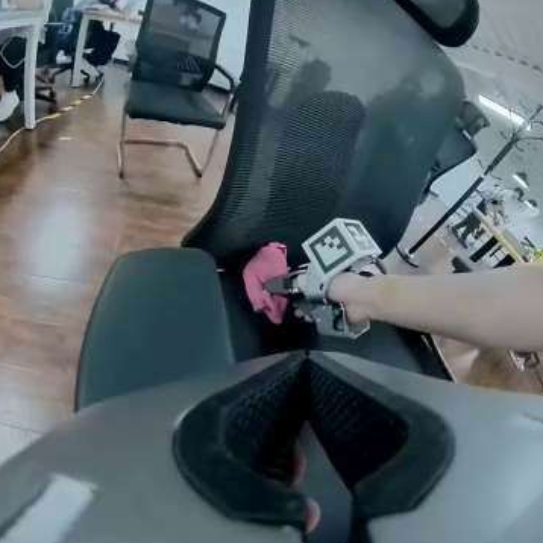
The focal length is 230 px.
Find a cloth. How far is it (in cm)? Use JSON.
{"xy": [263, 275], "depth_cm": 38.5}
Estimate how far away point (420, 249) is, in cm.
215.1
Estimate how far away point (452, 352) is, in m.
1.289
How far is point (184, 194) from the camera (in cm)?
114.5
